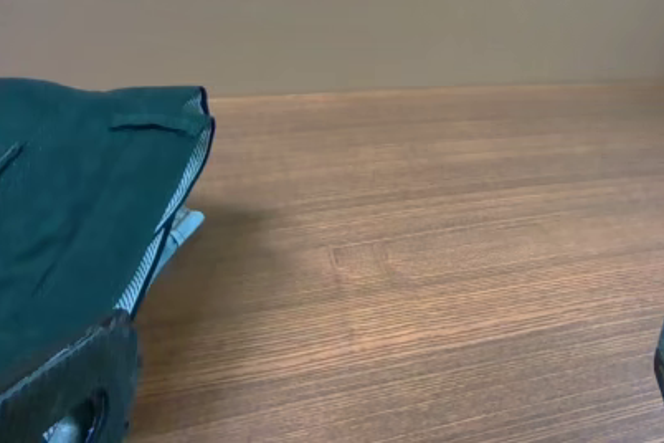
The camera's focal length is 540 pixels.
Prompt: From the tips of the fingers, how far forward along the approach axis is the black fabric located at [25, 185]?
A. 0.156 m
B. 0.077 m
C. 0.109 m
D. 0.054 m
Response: A

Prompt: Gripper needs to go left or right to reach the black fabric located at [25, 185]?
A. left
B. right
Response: A

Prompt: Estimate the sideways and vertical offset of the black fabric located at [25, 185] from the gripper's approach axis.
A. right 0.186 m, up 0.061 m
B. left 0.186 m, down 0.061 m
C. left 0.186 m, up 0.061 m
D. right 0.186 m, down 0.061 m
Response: B

